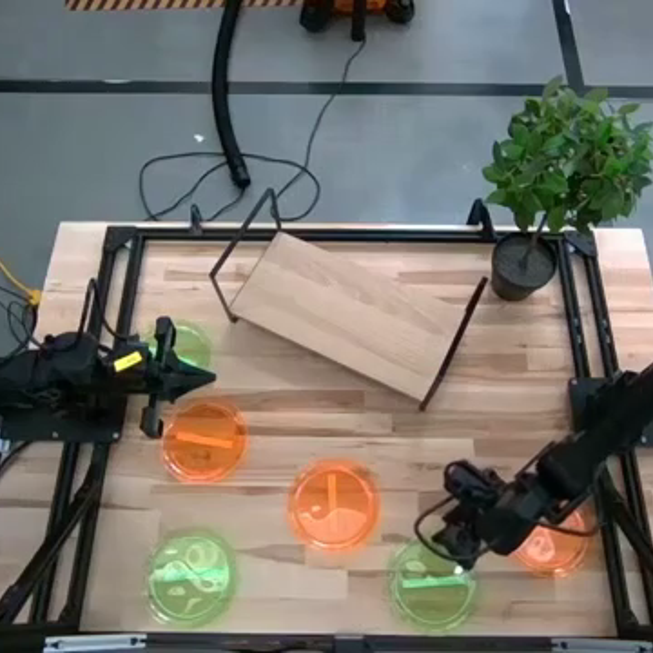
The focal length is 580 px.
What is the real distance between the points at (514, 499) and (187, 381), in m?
0.490
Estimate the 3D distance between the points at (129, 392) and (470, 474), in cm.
52.2
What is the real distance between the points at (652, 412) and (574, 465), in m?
0.119
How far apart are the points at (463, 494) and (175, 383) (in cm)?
44.9
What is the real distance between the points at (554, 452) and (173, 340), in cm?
59.5
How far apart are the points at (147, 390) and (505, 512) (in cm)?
53.0
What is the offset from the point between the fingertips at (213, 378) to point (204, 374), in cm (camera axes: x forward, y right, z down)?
-0.6, -1.2, -0.6
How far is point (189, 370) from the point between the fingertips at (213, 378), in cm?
3.7
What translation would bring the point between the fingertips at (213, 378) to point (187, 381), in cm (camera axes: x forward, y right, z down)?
-1.6, -3.5, 0.4
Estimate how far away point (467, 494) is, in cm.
81.5
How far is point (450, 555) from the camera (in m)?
0.807
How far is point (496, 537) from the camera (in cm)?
74.3
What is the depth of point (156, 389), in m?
0.851
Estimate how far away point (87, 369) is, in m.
0.806
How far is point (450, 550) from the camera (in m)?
0.802
